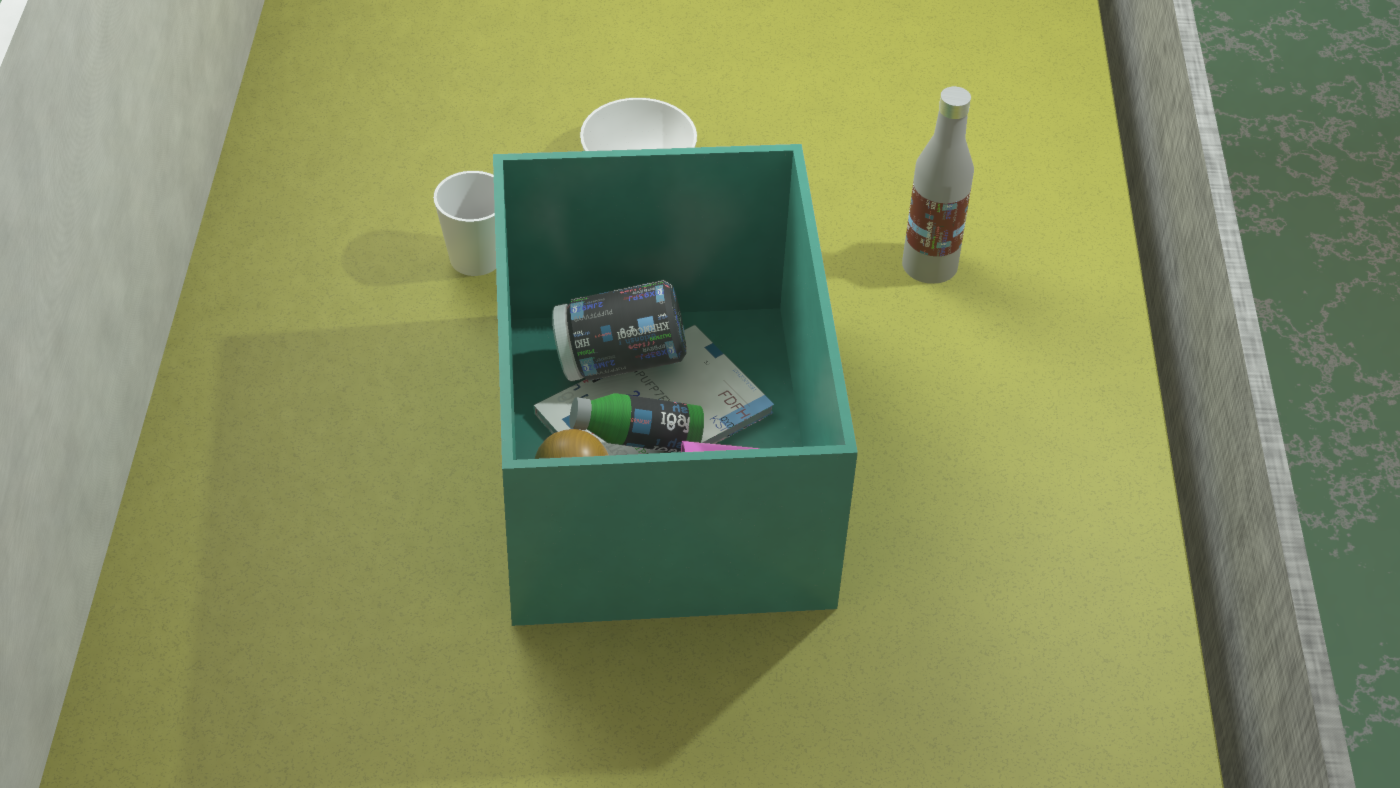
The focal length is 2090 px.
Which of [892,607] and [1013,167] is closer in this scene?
[892,607]

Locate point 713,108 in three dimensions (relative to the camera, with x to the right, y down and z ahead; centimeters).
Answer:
(1.6, -33.0, 241.6)

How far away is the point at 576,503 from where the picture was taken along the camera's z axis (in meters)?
1.788

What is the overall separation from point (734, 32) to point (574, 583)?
895 mm

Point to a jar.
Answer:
[619, 331]

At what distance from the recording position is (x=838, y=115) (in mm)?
2414

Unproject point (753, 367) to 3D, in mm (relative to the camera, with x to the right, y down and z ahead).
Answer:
(55, -27, 2134)

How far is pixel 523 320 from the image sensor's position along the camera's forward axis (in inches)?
85.41

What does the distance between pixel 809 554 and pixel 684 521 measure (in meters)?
0.126

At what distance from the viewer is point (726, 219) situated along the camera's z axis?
6.866ft

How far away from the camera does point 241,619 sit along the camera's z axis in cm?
190.4

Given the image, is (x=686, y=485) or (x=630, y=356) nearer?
(x=686, y=485)

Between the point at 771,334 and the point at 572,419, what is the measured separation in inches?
10.97

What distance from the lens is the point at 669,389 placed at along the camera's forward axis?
209.1 centimetres

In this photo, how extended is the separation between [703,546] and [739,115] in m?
0.724

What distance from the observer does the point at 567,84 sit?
2437mm

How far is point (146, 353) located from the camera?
6.764 feet

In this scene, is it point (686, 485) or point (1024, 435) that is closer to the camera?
point (686, 485)
